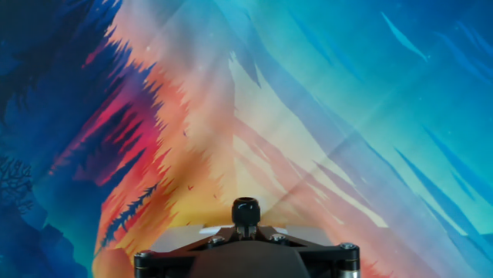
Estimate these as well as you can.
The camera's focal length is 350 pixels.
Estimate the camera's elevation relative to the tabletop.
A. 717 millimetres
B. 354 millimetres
B
